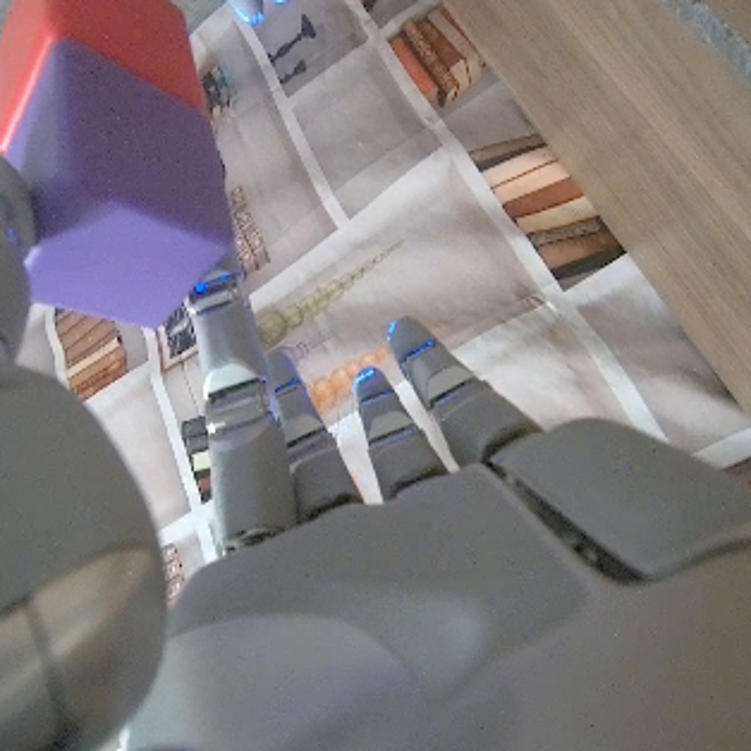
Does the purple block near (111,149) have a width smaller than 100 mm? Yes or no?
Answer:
Yes
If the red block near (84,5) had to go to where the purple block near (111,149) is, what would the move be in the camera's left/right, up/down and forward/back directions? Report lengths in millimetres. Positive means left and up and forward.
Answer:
(-12, -38, -14)
